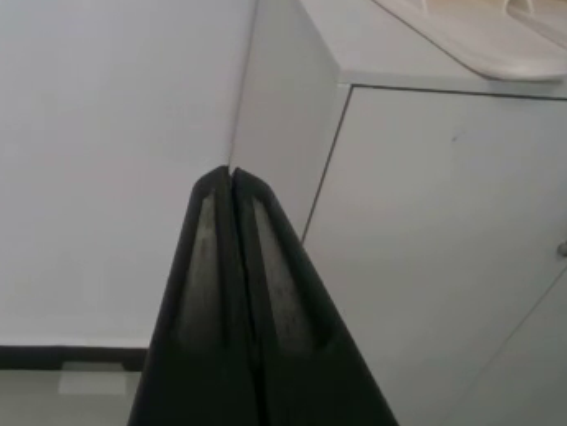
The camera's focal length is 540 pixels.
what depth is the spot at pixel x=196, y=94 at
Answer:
About 70.0cm
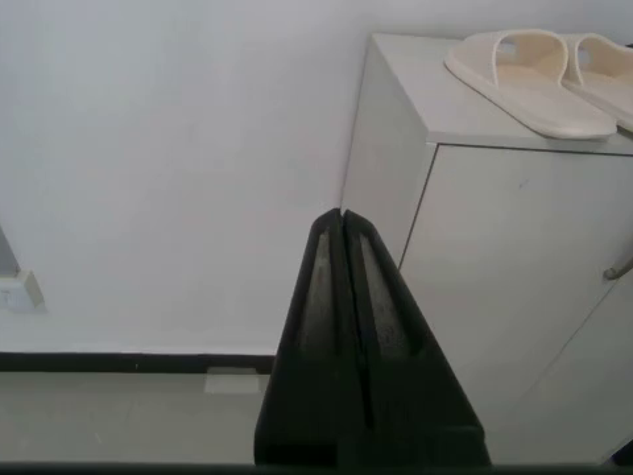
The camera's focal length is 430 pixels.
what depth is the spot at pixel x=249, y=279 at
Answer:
About 87.9cm
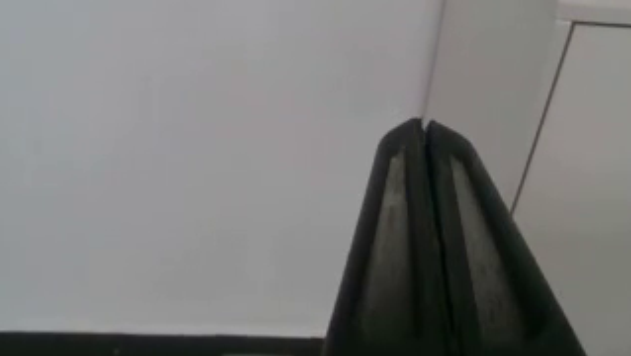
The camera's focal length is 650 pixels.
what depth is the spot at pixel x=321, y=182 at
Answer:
About 84.1cm
